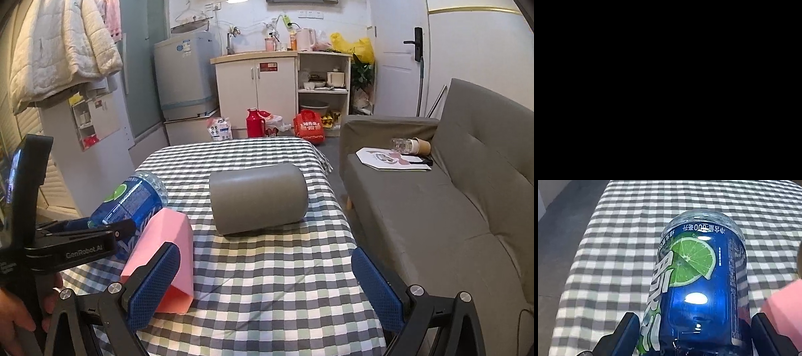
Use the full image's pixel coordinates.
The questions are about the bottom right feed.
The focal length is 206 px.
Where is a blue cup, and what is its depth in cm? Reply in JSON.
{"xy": [699, 299], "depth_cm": 10.0}
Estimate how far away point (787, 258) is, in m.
0.222
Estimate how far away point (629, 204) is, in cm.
26.8
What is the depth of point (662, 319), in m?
0.095
